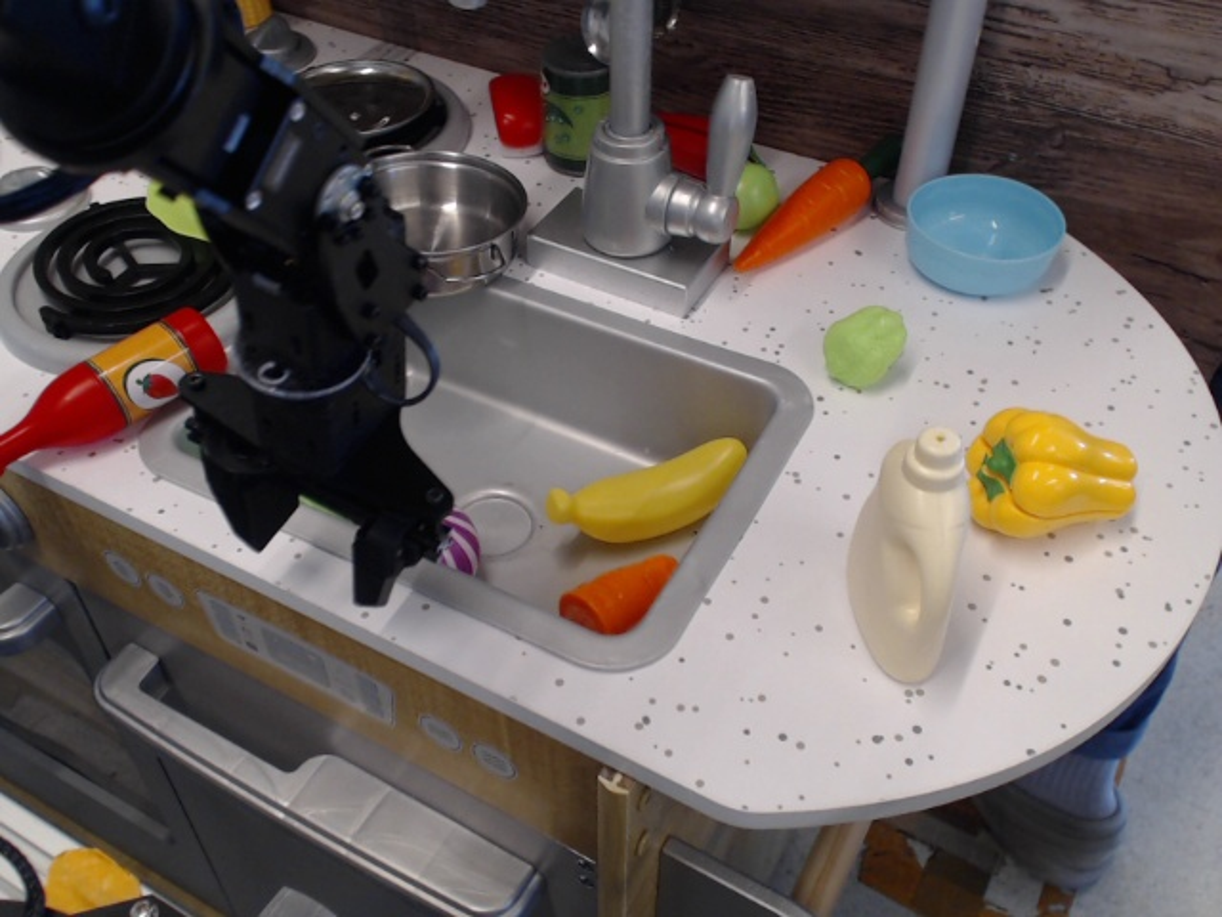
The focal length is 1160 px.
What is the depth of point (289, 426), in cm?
36.2
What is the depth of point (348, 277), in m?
0.301
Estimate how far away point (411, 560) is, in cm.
42.8
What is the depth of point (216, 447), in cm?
39.2
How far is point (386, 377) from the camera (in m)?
0.376
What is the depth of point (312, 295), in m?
0.311
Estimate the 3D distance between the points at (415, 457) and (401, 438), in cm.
0.9
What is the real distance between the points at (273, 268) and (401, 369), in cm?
7.6
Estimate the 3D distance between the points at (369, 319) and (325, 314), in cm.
1.3
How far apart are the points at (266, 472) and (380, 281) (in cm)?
13.5
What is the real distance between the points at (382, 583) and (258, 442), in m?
0.064
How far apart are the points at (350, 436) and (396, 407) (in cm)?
2.5
